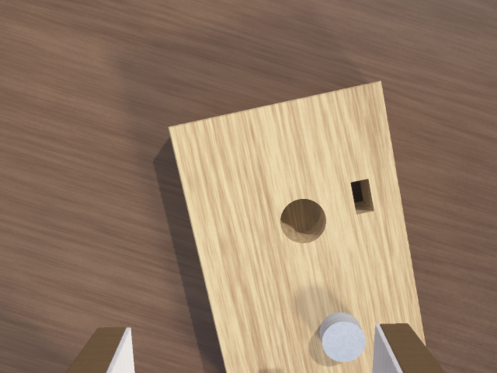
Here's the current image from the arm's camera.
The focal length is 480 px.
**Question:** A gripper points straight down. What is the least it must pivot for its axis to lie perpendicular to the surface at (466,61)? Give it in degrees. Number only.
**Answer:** 0

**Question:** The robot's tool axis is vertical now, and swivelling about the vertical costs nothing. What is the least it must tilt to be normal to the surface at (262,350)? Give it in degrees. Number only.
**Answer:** 0

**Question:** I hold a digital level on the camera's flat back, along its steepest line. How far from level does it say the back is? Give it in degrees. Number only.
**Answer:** 9

